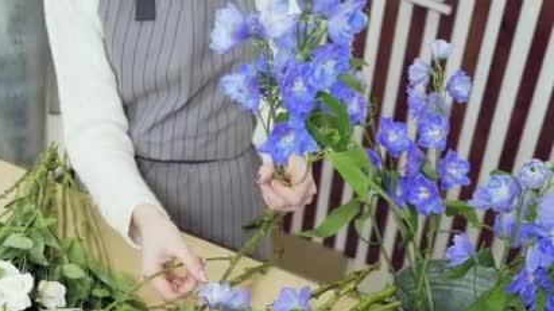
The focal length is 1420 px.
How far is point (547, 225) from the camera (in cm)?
162.1
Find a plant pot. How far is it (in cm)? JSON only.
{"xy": [454, 303], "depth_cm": 194.7}
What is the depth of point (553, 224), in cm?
161.4
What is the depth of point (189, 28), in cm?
224.7
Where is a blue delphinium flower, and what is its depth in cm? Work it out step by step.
Position in the image: (287, 142)
Edge pixels: (258, 150), (312, 136)
Size in pixels = sqrt((312 - 258)^2 + (150 - 136)^2) = 56 px
Actual size: about 6.3 cm
Depth = focal length * actual size / size in pixels = 1420 * 6.3 / 56 = 159.8 cm
